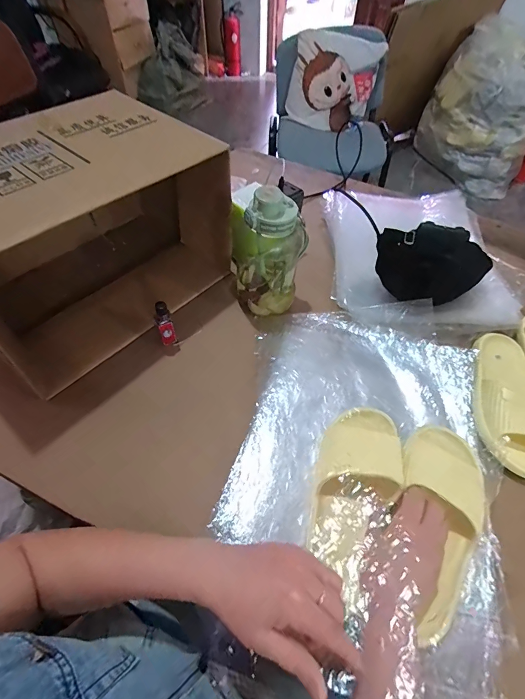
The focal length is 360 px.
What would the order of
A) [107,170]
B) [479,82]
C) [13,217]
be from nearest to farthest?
[13,217] < [107,170] < [479,82]

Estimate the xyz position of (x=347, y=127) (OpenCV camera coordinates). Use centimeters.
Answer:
(36.8, -96.4, 154.9)

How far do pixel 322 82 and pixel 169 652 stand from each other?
1792 mm

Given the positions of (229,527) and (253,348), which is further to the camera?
(253,348)

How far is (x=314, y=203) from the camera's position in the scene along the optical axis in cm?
84.7

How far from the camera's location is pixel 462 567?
414 mm

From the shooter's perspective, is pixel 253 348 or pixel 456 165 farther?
pixel 456 165

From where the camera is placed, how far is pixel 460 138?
2.02 metres

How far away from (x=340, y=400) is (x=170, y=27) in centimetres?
260.8

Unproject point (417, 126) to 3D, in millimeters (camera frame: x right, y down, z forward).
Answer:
(983, -1412, 2263)

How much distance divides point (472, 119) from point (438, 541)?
2331 millimetres

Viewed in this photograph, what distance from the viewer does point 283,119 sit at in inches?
61.05

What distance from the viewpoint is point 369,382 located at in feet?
1.86

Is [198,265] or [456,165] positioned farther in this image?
[456,165]

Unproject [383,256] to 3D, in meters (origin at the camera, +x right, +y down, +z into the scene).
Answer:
(0.208, -0.160, 0.615)

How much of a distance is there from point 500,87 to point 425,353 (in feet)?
6.70

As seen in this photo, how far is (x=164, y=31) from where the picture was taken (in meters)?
2.07

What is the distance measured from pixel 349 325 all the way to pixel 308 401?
17.8cm

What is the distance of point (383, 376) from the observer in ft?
1.88

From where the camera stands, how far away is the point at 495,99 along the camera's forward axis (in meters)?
1.84

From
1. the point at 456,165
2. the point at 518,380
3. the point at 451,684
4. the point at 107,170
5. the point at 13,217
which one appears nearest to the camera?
the point at 451,684

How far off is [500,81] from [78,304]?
2.32m

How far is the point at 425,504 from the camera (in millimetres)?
410
